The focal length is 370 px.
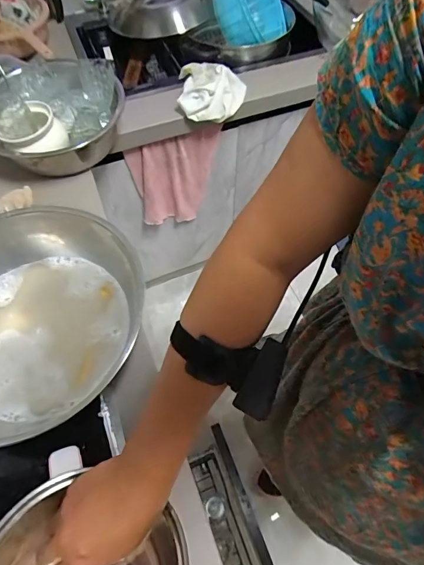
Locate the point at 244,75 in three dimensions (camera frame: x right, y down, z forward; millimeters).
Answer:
(80, -519, 893)

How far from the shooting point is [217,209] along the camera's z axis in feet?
3.955

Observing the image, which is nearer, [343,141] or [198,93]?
[343,141]

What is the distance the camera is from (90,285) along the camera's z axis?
0.598 meters

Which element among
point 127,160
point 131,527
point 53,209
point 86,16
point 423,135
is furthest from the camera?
point 86,16

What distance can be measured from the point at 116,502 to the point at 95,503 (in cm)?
1.9

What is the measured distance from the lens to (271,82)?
89.5 centimetres

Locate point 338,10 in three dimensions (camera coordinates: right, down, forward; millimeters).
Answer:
(319, -686, 877)

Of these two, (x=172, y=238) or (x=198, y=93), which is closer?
(x=198, y=93)

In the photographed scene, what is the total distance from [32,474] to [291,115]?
3.116 feet

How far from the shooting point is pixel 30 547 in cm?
39.0

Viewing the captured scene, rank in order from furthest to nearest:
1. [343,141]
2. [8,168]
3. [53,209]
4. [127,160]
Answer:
[127,160] > [8,168] > [53,209] > [343,141]

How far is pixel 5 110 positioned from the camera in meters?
0.650

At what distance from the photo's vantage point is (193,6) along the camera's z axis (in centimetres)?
96.0

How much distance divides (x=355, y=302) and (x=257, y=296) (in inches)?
3.83

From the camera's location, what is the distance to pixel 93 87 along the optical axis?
687 millimetres

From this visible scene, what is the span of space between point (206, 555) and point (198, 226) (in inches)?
36.14

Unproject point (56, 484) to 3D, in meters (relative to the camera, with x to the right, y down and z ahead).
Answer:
(-0.146, 0.190, 0.371)

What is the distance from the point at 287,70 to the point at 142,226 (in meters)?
0.594

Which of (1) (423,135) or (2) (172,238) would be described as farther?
(2) (172,238)

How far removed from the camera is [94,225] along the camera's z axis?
58.1cm

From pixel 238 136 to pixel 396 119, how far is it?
80.8cm

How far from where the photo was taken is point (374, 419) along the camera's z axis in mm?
315
